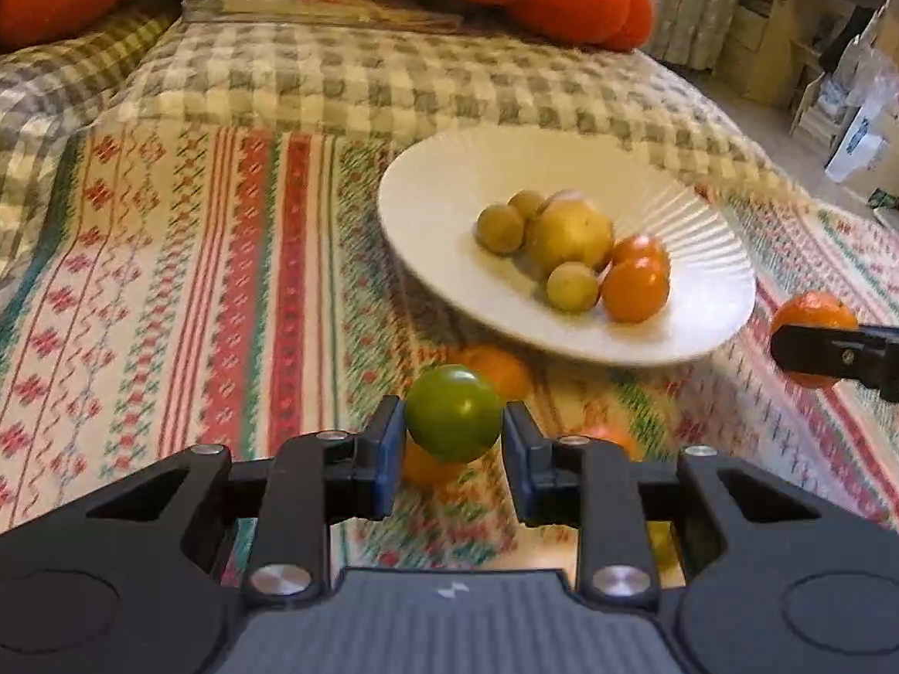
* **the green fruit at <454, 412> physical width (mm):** 26
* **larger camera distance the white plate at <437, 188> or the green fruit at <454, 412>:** white plate
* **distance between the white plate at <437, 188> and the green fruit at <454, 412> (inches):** 8.2
